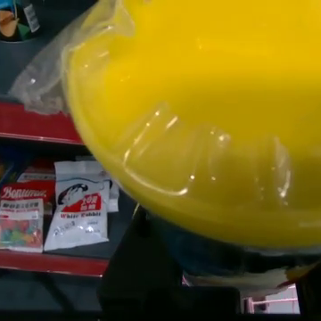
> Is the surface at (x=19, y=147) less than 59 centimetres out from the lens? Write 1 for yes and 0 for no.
0
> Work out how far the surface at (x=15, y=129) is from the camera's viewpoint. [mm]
The surface at (x=15, y=129) sits about 373 millimetres away.
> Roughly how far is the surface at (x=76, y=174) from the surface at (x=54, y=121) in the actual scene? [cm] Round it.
Around 42 centimetres.
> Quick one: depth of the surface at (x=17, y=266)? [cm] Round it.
Around 71 centimetres.
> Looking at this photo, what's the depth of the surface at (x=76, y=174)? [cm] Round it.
Estimated at 77 centimetres.
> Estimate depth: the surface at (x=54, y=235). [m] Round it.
0.70 metres, roughly.
